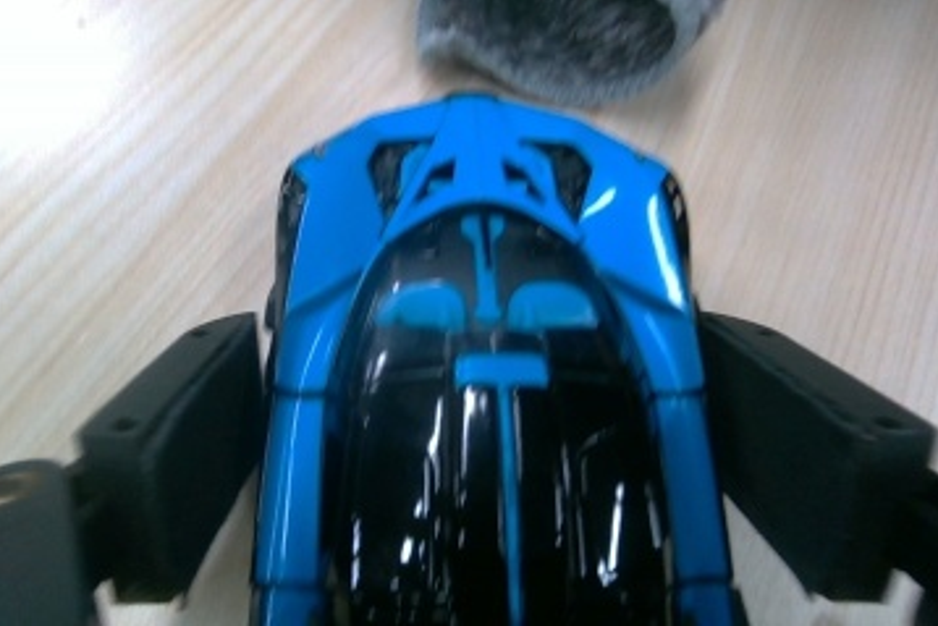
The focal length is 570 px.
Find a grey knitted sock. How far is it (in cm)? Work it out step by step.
Position in the image: (575, 51)
Opposite edges: (420, 52), (685, 52)
Apparent size = 685 - 420 = 265 px
Actual size ≈ 5.9 cm
Depth = focal length · actual size / apparent size = 570 · 5.9 / 265 = 12.7 cm
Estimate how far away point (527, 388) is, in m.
0.066
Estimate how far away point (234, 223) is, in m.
0.119
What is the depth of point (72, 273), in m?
0.115
